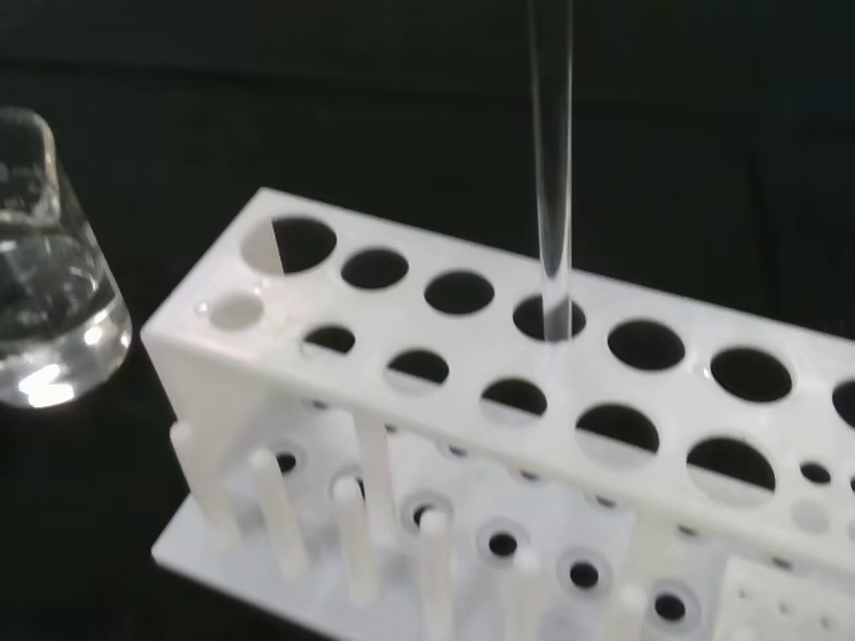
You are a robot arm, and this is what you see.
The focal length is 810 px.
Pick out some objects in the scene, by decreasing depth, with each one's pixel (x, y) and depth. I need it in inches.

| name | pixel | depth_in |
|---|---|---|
| clear glass flask | [66, 322] | 12.5 |
| white plastic test tube rack | [376, 437] | 9.1 |

